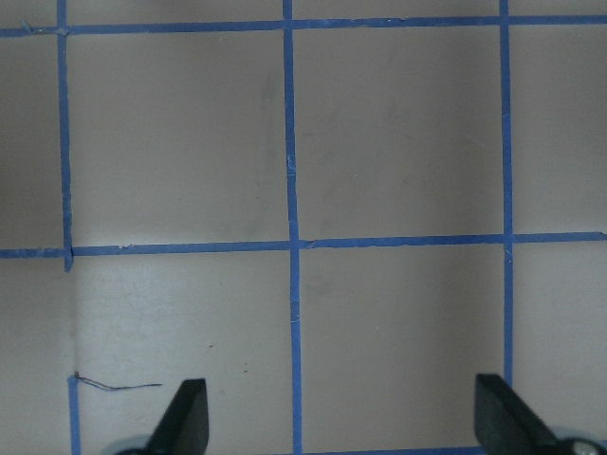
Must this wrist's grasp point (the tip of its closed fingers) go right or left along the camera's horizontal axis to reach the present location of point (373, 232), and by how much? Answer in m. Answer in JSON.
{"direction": "right", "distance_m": 0.063}

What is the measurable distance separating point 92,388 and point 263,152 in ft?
1.057

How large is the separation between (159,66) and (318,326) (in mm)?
332

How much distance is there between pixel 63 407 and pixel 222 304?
211 millimetres

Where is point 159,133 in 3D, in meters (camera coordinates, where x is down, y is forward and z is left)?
(-0.103, 0.479, 0.158)

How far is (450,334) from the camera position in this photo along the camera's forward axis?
49.4 cm

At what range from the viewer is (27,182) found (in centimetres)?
47.7

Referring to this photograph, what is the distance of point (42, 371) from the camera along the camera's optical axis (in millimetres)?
485

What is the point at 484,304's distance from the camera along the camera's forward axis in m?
0.493

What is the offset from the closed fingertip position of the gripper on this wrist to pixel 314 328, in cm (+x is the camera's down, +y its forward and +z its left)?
(5.5, 33.0, 0.2)

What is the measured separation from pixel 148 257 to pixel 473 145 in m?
0.378

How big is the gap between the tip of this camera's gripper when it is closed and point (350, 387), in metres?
0.357

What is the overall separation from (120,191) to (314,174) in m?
0.212

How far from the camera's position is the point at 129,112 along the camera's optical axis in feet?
1.566

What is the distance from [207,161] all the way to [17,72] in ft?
0.738

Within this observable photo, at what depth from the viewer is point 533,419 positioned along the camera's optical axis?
0.377 ft

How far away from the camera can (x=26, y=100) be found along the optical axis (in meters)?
0.474

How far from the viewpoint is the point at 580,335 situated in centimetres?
49.7

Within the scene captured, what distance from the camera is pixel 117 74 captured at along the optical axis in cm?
47.5

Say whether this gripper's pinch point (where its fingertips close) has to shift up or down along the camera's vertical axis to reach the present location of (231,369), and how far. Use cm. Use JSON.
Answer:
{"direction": "down", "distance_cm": 10.0}

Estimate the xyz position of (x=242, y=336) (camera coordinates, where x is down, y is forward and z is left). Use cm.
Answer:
(12.1, 48.9, 7.0)

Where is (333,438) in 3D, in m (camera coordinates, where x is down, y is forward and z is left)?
(0.237, 0.495, -0.031)
